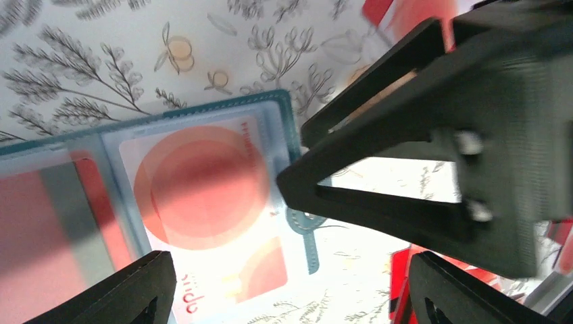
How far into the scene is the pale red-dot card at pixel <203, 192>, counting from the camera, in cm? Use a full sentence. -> The depth of the pale red-dot card at pixel <203, 192> is 12.3 cm.
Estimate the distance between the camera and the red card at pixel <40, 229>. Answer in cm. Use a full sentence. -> The red card at pixel <40, 229> sits 10.1 cm from the camera.
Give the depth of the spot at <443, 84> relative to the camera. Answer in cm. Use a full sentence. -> The distance between the lens and the spot at <443, 84> is 6.7 cm.
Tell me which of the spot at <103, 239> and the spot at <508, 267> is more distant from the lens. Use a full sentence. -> Of the spot at <103, 239> and the spot at <508, 267>, the one farther from the camera is the spot at <103, 239>.
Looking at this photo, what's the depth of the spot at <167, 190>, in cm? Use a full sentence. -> The depth of the spot at <167, 190> is 11.8 cm.
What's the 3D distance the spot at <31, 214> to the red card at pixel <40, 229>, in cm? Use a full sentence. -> The vector from the spot at <31, 214> to the red card at pixel <40, 229> has a length of 0.6 cm.
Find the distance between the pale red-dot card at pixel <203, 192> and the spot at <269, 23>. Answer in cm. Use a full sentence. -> The real-world distance between the pale red-dot card at pixel <203, 192> and the spot at <269, 23> is approximately 8.3 cm.
